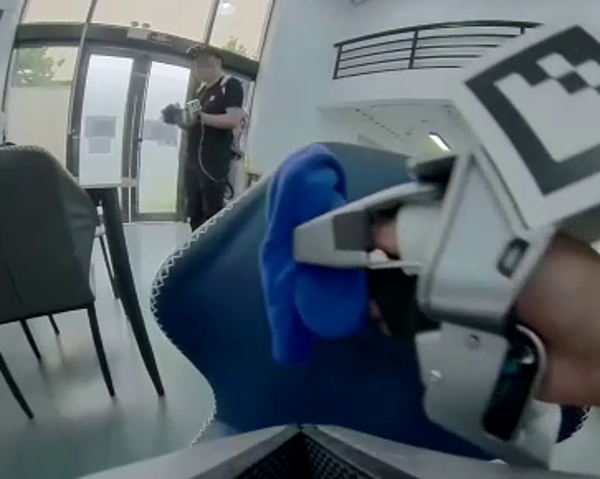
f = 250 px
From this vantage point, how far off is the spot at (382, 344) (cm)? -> 20.9
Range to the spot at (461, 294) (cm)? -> 9.1
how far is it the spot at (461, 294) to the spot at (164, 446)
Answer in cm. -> 85.0
